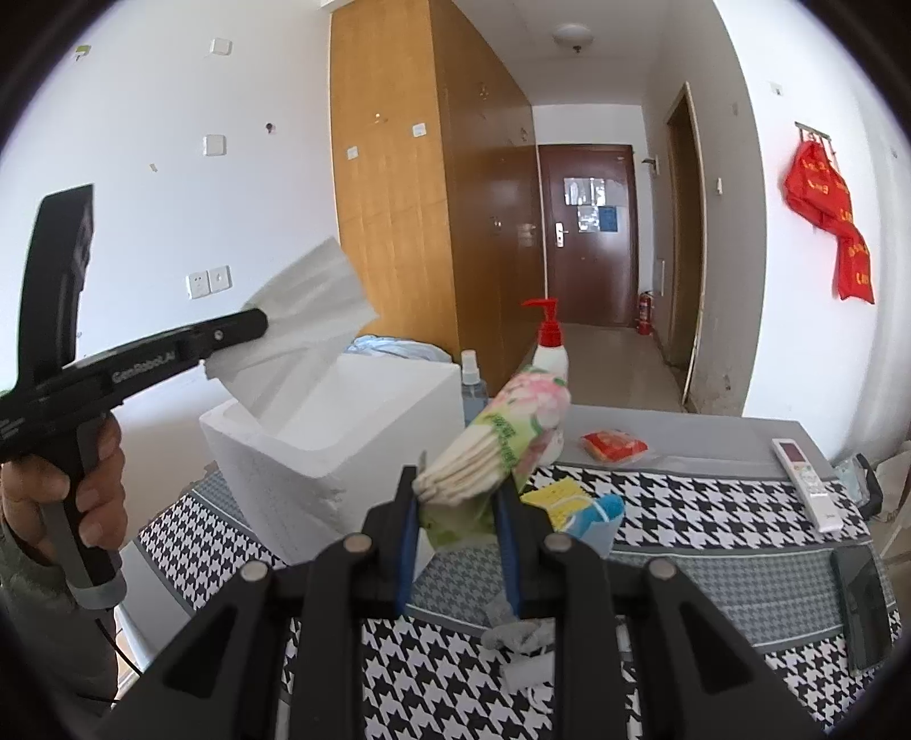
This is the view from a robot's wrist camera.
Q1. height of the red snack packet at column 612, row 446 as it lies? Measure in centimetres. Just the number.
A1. 3.0

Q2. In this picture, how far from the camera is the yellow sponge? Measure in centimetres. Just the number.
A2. 34.4

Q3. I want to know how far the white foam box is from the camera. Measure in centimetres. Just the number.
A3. 18.2

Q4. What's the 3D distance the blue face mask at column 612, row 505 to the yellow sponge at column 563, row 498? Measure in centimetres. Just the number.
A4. 12.4

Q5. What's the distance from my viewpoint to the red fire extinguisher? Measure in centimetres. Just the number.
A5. 321.0

